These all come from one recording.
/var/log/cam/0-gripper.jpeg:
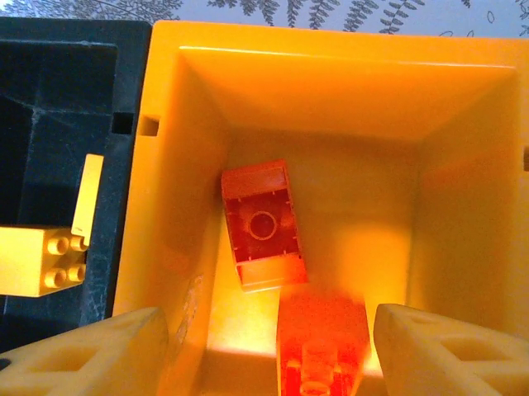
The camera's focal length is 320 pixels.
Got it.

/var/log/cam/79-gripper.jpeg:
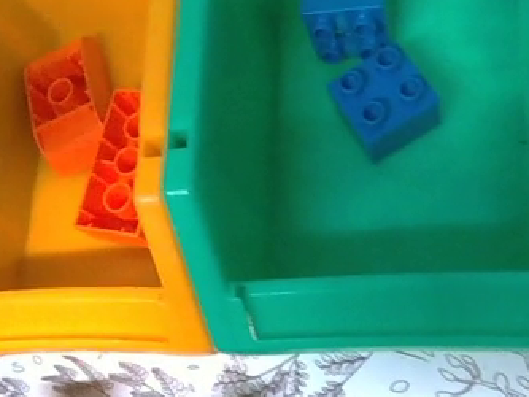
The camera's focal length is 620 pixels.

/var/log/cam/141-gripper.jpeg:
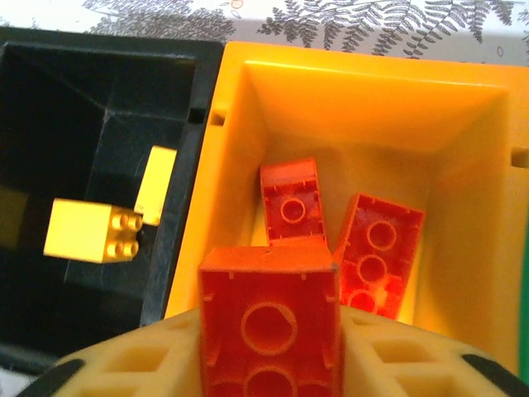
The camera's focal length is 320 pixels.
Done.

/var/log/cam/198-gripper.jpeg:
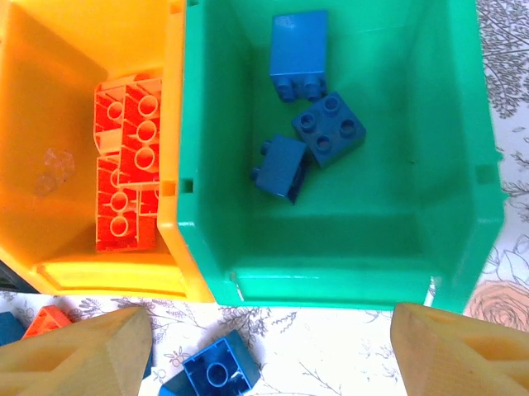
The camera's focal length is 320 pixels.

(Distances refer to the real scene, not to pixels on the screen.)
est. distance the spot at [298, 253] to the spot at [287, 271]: 43mm
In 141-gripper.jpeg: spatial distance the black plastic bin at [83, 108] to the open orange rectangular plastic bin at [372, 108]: 179mm
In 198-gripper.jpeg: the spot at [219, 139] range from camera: 155mm
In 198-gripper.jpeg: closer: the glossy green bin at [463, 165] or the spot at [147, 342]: The spot at [147, 342]
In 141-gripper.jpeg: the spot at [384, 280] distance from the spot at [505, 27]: 178mm
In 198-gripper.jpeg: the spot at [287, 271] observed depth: 153mm
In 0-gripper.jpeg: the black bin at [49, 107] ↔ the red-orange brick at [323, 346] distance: 194mm
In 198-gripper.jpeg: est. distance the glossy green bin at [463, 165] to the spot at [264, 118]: 128mm
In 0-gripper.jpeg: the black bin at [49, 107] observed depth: 185mm
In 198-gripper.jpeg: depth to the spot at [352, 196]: 193mm
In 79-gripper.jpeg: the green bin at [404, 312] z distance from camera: 187mm
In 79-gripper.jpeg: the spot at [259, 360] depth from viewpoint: 238mm
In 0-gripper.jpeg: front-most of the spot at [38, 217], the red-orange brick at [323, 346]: The red-orange brick at [323, 346]
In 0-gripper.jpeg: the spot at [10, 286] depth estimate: 150mm
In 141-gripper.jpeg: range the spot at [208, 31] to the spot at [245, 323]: 218mm
